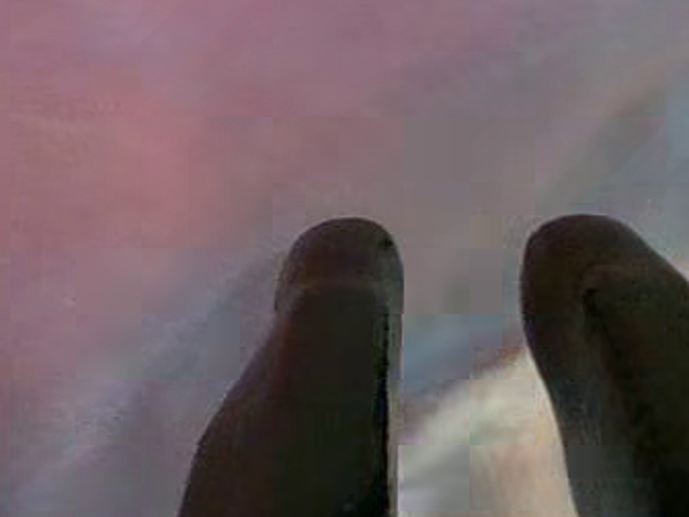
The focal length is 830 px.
Measured in 3D, the distance from the surface at <544, 349> to the surface at <564, 386> is 0.9 cm.
The photo places the surface at <564, 386> at a depth of 8.4 cm.
The surface at <544, 349> has a depth from the camera of 9.3 cm.
The photo places the surface at <208, 462> at a depth of 6.9 cm.
The distance between the lens and the surface at <571, 462> is 8.9 cm.
From the look of it, the surface at <355, 249> is 9.3 cm from the camera.
